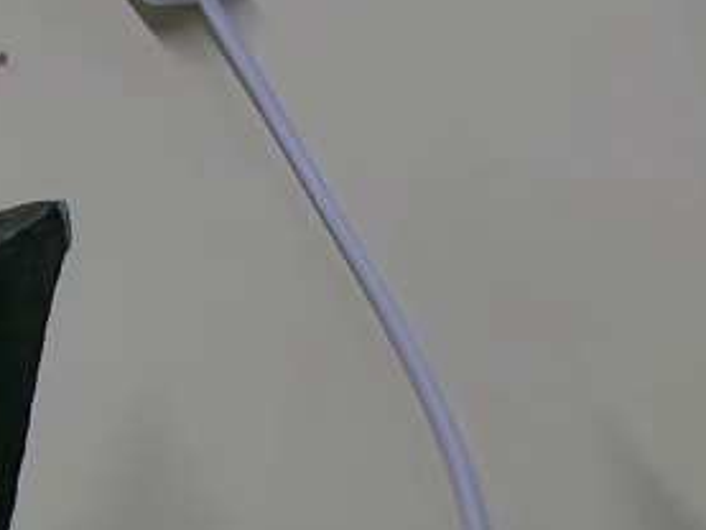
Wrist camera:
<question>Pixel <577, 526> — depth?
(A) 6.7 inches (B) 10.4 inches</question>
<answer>(A)</answer>
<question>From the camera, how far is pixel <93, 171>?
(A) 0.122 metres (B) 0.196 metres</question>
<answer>(B)</answer>
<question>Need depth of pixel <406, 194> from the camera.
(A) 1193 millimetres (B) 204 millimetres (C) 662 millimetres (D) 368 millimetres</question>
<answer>(B)</answer>
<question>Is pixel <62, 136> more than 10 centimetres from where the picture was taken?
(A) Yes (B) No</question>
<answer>(A)</answer>
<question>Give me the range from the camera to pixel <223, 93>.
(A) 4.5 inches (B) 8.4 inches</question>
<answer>(B)</answer>
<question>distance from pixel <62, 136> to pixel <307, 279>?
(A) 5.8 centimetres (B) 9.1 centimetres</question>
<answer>(A)</answer>
